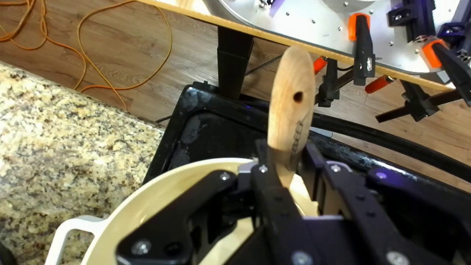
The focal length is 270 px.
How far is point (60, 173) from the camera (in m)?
0.385
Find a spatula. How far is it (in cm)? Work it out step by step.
Position in the image: (290, 110)
Opposite edges: (268, 113), (312, 119)
Size in pixels = √((312 - 268)² + (119 - 113)²) = 44 px
Physical size ≈ 2.4 cm
Depth = focal length · physical size / size in pixels = 270 · 2.4 / 44 = 14.7 cm
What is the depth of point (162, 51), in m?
1.299
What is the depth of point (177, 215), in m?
0.095
